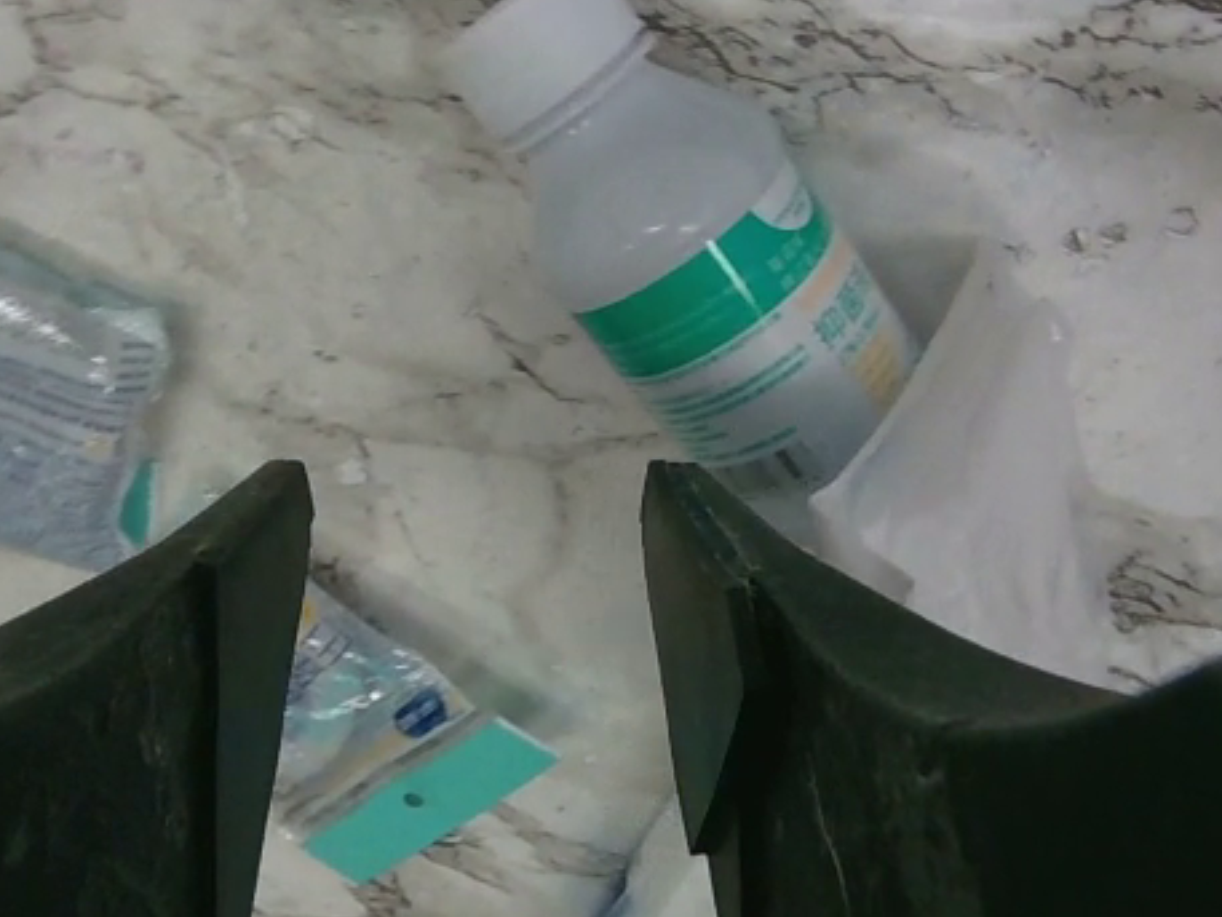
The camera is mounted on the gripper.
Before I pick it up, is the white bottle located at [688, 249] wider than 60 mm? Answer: No
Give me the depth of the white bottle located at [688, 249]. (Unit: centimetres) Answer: Roughly 15.3 cm
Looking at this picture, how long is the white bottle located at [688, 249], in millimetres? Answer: Roughly 86 mm
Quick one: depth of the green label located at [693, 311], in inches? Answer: Roughly 6.1 in
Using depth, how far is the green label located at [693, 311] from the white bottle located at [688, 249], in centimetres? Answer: Roughly 0.9 cm
